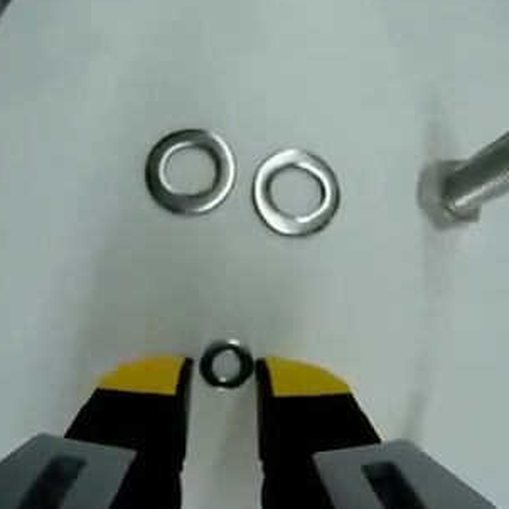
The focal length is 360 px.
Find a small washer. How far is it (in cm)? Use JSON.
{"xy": [287, 225], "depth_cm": 13.4}
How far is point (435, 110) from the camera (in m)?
0.150
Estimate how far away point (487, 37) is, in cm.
16.8
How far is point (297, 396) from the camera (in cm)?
8.1
